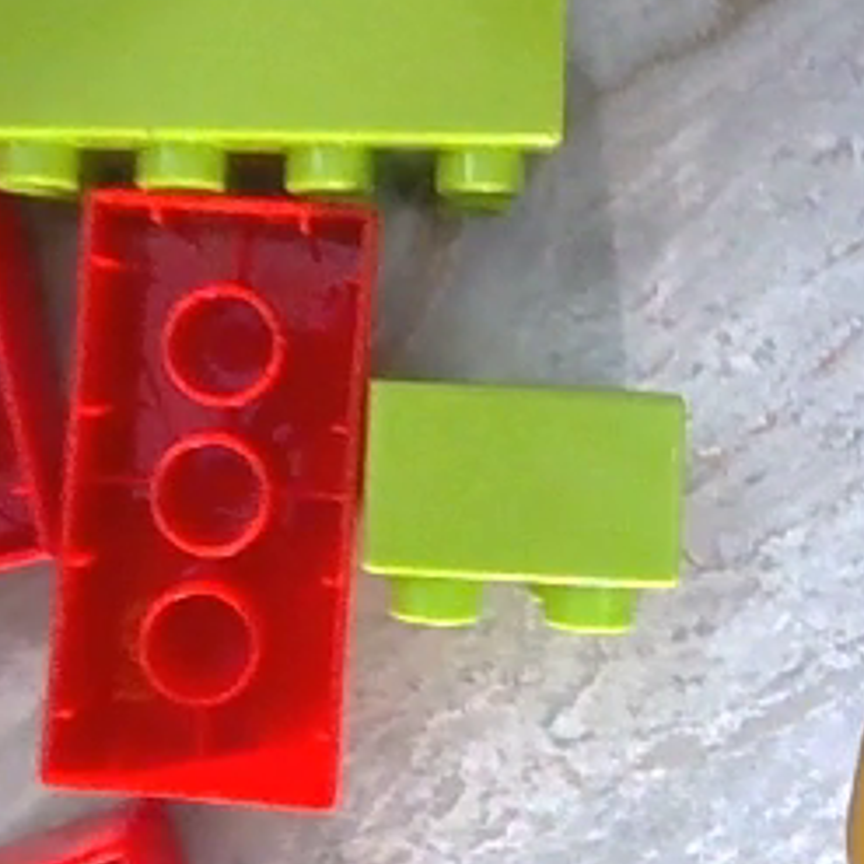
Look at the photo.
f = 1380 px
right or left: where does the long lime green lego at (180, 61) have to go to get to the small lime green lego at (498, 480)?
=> Right.
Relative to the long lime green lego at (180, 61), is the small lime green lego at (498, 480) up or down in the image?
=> Down.
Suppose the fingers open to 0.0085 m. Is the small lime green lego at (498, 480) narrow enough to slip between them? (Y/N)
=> N.
